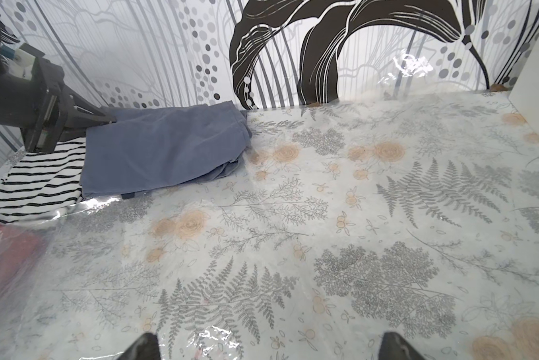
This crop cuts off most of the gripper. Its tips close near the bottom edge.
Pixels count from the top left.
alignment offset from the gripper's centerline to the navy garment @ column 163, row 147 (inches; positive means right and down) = [-6.7, 1.5]
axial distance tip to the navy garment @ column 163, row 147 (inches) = 13.4
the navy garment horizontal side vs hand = left
